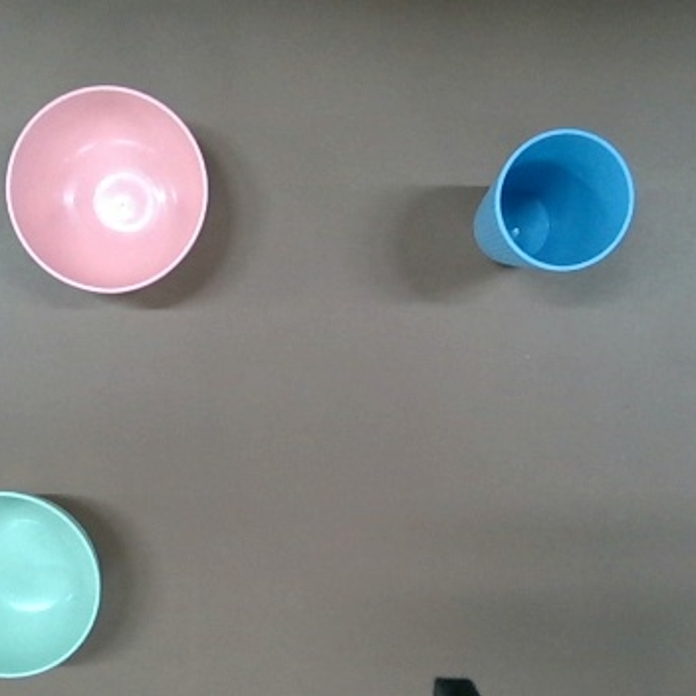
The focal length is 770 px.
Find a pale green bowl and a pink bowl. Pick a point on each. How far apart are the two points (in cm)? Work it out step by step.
Pale green bowl: pixel (6, 576), depth ≈ 58.1 cm
Pink bowl: pixel (108, 173), depth ≈ 54.9 cm
Gap in the image plane ≈ 30.7 cm
Depth gap = 58.1 - 54.9 = 3.2 cm
Distance = sqrt(gap in the image plane^2 + depth gap^2) = sqrt(30.7^2 + 3.2^2) = 30.9 cm
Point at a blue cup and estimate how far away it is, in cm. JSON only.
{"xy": [558, 213], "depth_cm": 53.9}
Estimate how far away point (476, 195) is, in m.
0.557
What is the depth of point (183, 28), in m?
0.551
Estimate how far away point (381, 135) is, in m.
0.554
